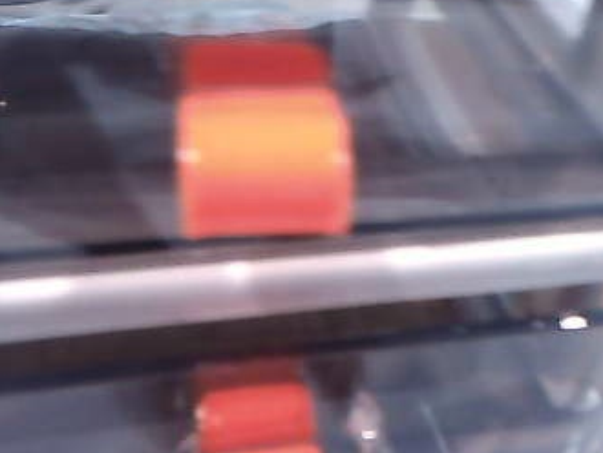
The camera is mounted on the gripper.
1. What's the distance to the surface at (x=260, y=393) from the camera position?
around 114 millimetres
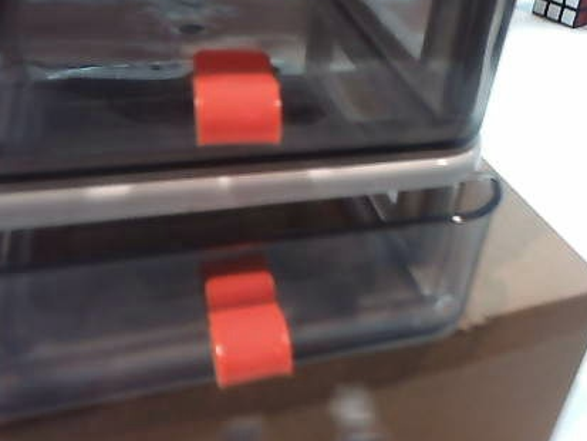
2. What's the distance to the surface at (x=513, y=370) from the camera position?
around 217 millimetres
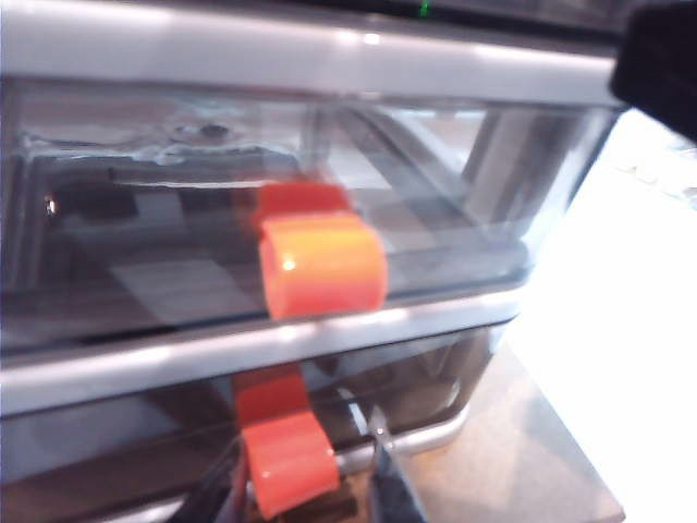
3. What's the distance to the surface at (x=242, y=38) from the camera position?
around 79 millimetres
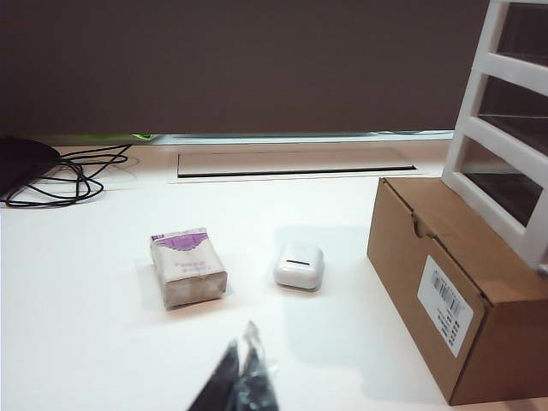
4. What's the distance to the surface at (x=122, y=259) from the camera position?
around 381 millimetres
